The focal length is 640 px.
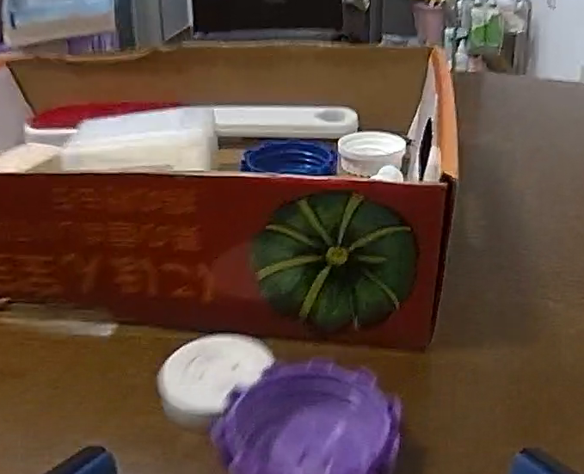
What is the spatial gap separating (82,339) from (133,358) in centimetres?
2.8

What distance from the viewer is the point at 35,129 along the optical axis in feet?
1.379

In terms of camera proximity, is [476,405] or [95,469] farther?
[476,405]

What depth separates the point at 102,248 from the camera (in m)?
0.240

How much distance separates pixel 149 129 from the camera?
1.153 ft

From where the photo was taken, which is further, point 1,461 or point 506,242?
point 506,242

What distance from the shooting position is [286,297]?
0.776 feet

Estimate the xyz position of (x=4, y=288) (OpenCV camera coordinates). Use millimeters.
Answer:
(-127, 20, 262)

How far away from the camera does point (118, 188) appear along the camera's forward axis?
0.734 feet

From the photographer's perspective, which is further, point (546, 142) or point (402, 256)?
point (546, 142)

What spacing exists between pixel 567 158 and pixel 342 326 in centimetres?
26.5

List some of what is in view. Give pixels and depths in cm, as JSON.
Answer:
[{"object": "round white lid", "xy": [209, 373], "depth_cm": 21.9}, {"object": "ridged purple plastic cap", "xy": [309, 438], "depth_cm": 17.5}]

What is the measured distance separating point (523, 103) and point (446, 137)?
1.089 feet

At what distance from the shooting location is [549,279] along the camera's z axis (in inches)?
11.10

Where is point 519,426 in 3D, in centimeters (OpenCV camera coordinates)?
(7.7, 6.3, 20.1)

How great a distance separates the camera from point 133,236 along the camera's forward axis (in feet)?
0.769

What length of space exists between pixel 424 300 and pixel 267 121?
0.221m

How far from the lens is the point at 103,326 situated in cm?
26.0
